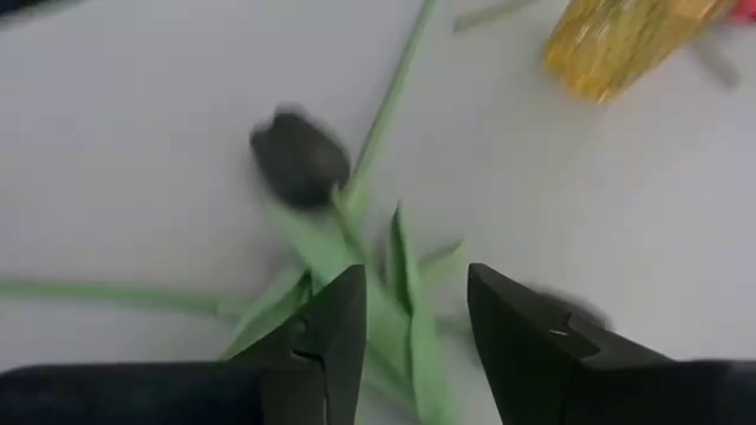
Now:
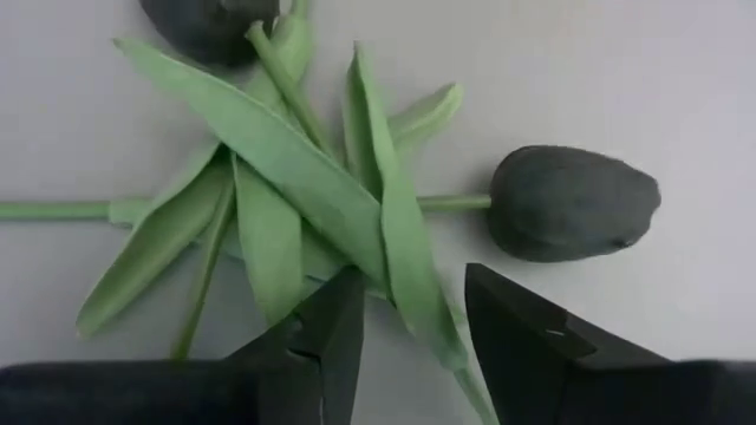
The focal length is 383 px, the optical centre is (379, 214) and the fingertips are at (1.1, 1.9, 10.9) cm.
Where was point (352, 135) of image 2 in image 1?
[391, 264]
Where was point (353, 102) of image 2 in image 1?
[394, 242]
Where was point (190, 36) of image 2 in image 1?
[291, 191]
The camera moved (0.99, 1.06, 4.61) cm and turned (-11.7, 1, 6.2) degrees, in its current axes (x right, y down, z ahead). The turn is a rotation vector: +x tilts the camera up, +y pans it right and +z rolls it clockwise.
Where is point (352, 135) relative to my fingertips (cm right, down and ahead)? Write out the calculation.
In image 1: (391, 264)
Lens distortion: small
Without the rotation = (391, 264) rotated by (11.7, -1, -6.2) degrees = (385, 184)
Shift in y = 184 - 135 = 49 px
Pixels from centre = 184 - 214 = -30 px
Depth = (focal length * move down - pixels from centre * move ahead) / shift = (383 * 1.06 - (-30) * 4.61) / 49 = (405.98 - (-138.3)) / 49 = 544.28 / 49 = 11.1 cm
Right of the camera = (x - centre x) * depth / focal length = (352 - 379) * 11.1 / 383 = -0.8 cm
Down from the camera = (y - centre y) * depth / focal length = (135 - 214) * 11.1 / 383 = -2.3 cm
From the fingertips = (right, down, depth) - fingertips = (-0.8, -2.3, 11.1) - (1.1, 1.9, 10.9) = (-1.9, -4.2, 0.2) cm
Between the fingers? no
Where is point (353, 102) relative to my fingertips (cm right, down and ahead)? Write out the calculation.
In image 1: (394, 242)
Lens distortion: small
Without the rotation = (394, 242) rotated by (11.7, -1, -6.2) degrees = (386, 162)
Shift in y = 162 - 102 = 60 px
Pixels from centre = 162 - 214 = -52 px
Depth = (focal length * move down - pixels from centre * move ahead) / shift = (383 * 1.06 - (-52) * 4.61) / 60 = (405.98 - (-239.72)) / 60 = 645.7 / 60 = 10.8 cm
Right of the camera = (x - centre x) * depth / focal length = (353 - 379) * 10.8 / 383 = -0.7 cm
Down from the camera = (y - centre y) * depth / focal length = (102 - 214) * 10.8 / 383 = -3.2 cm
From the fingertips = (right, down, depth) - fingertips = (-0.7, -3.2, 10.8) - (1.1, 1.9, 10.9) = (-1.8, -5.1, -0.1) cm
Between the fingers? no
